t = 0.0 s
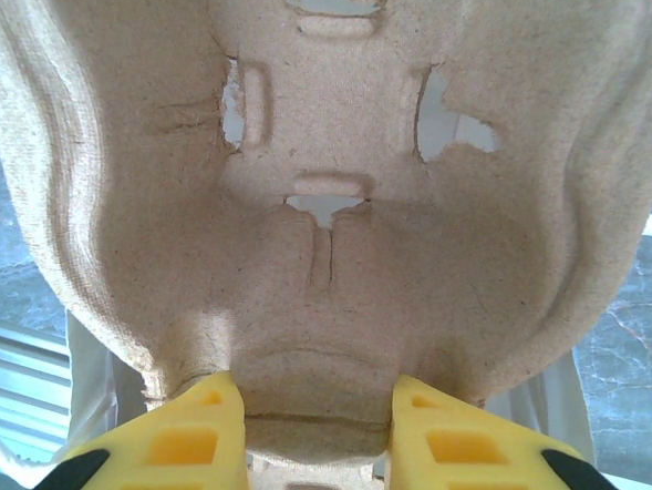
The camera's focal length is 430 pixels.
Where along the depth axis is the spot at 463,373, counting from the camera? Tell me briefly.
Approximately 3.5 in.

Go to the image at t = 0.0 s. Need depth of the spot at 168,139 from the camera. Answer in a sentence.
It's roughly 3.5 in from the lens.

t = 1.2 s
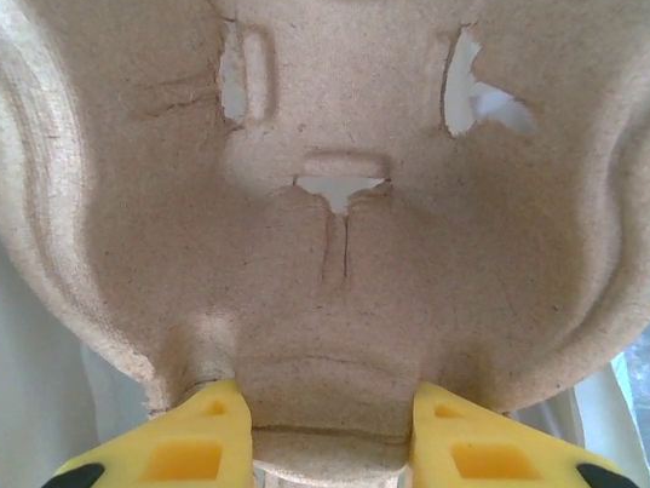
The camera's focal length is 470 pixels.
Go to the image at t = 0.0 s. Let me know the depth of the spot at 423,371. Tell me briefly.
Looks like 3.6 in.

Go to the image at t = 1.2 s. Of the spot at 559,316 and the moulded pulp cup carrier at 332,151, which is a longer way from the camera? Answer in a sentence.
That would be the moulded pulp cup carrier at 332,151.

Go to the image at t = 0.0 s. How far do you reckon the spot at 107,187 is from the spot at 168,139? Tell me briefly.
roughly 0.7 in

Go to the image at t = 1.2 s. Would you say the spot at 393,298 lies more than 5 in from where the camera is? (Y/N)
N.

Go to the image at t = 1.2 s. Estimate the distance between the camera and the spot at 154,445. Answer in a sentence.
It's roughly 2.8 in from the lens.

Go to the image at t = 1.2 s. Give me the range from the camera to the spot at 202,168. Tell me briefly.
About 4.1 in.

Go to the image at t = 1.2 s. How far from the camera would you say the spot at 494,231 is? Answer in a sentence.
I'd estimate 3.9 in.

